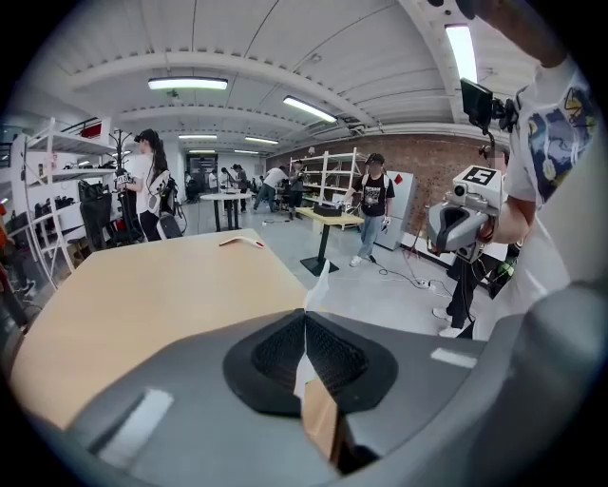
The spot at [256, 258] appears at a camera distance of 1.8 ft.
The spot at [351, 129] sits 9.5 ft from the camera.
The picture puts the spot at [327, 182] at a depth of 13.8 ft.
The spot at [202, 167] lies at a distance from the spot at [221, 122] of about 8.4 ft.
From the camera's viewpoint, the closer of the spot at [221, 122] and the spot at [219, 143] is the spot at [221, 122].
